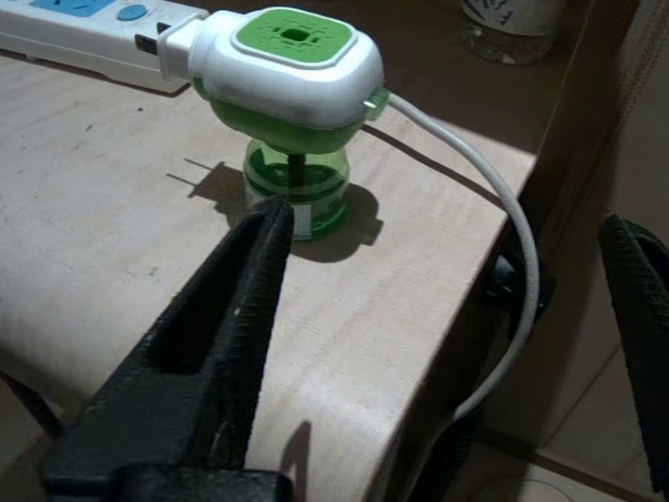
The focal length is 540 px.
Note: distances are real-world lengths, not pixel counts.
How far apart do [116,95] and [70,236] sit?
11.4cm

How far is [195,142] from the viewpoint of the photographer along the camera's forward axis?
0.301 m

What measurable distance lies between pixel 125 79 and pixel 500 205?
22.0 centimetres

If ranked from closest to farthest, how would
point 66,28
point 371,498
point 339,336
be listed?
point 371,498 < point 339,336 < point 66,28

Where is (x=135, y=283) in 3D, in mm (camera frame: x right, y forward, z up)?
(-82, 235, -13)

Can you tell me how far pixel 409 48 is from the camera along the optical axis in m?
0.386

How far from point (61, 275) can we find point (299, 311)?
101 mm

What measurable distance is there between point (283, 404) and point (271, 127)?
0.336ft

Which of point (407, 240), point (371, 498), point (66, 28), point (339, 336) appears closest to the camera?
point (371, 498)

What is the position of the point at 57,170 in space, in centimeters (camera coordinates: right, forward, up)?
(-13.6, 28.3, 4.0)

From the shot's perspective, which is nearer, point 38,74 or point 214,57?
point 214,57

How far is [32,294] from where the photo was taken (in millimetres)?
235

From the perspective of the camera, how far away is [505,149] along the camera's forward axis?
12.10 inches

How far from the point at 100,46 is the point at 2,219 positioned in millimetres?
108

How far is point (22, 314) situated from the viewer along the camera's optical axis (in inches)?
9.17

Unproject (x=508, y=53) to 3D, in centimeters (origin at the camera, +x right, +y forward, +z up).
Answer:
(12.0, 35.6, 13.7)

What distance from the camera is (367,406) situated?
0.199 m

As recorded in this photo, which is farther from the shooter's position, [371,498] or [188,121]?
[188,121]

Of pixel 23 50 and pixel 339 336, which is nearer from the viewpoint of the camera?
pixel 339 336

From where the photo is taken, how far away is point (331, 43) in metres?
0.202

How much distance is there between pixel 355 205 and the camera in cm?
27.2

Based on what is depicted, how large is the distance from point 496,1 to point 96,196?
0.264 meters

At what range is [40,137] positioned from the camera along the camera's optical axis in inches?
11.84
